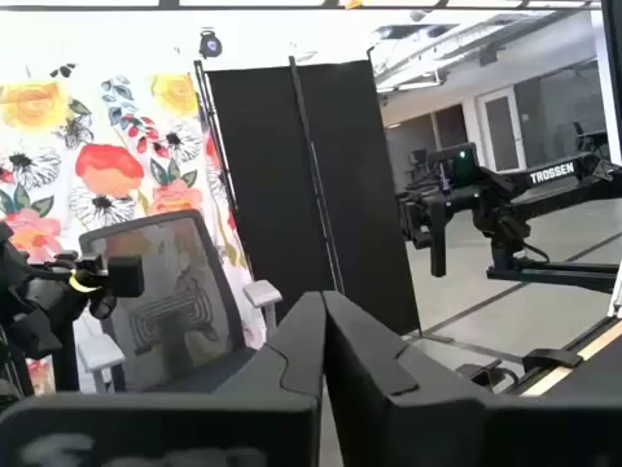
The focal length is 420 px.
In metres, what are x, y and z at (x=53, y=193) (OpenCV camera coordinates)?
(-1.068, -0.164, 1.652)

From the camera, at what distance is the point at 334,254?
7.793ft

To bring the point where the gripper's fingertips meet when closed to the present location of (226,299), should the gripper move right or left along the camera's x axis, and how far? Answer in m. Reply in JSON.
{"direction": "left", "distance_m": 0.302}

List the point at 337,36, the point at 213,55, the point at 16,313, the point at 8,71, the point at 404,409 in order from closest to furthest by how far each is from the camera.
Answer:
the point at 404,409
the point at 16,313
the point at 8,71
the point at 213,55
the point at 337,36

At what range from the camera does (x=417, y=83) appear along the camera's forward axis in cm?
473.3

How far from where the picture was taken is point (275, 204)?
7.156 feet

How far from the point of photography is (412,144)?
15.611 feet

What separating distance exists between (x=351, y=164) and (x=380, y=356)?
2.40 metres

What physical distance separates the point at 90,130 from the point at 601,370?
6.170ft

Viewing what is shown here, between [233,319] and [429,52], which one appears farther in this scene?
[429,52]

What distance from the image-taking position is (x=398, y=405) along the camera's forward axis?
0.185 feet

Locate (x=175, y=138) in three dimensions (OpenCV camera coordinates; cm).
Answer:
(-63.5, -44.4, 191.3)

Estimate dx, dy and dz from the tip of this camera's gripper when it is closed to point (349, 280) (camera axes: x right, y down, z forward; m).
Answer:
(0.211, 0.253, 2.321)

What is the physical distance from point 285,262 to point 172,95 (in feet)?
3.27

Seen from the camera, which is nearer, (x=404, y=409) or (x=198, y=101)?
(x=404, y=409)

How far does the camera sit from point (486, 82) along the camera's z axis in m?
4.81

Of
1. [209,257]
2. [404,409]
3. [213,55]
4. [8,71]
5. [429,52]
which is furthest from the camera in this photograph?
[429,52]

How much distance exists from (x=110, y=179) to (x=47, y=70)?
0.55 m

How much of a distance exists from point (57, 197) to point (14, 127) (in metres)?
0.32

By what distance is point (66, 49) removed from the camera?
1.79 meters

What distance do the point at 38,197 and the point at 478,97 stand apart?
14.967ft

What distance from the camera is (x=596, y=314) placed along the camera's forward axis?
744mm

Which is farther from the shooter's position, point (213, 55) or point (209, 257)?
point (213, 55)

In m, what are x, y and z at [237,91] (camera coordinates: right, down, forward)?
(-0.371, -0.712, 2.082)

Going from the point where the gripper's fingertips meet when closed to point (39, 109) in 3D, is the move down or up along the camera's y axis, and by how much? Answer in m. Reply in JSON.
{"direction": "up", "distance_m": 0.533}

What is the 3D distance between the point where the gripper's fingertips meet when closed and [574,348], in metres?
0.58

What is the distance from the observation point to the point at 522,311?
2718mm
